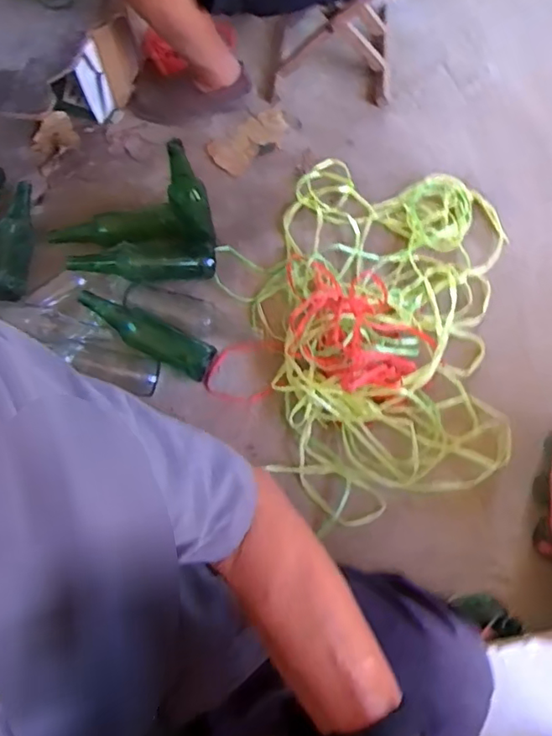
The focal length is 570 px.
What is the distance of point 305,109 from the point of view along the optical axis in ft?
3.941

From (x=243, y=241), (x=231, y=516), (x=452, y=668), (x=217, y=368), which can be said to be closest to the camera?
(x=231, y=516)

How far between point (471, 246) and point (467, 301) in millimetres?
116

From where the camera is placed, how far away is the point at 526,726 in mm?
555

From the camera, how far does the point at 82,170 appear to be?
1.201 metres

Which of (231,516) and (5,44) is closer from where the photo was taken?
(231,516)

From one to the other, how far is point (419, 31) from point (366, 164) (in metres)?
0.367

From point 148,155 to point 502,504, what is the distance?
0.966 m

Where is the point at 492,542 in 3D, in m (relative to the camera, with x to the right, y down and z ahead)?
(0.328, 0.265, 0.866)

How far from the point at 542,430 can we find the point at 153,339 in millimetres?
666

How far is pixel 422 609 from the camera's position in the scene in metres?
0.464

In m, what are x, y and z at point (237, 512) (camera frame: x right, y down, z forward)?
(-0.023, 0.087, 0.342)

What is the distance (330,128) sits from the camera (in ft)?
3.911

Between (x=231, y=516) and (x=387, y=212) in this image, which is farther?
(x=387, y=212)

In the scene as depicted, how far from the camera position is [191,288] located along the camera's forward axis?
1032mm

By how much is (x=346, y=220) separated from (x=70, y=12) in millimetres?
671

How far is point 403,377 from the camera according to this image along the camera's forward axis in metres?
0.889

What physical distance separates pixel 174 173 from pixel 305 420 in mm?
459

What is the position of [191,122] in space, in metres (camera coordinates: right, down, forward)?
(-0.180, -0.522, 1.215)

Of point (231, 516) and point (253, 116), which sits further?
point (253, 116)

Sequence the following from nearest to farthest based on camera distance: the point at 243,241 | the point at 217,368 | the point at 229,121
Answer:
1. the point at 217,368
2. the point at 243,241
3. the point at 229,121

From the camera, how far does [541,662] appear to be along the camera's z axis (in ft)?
1.865

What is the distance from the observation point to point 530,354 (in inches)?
39.54
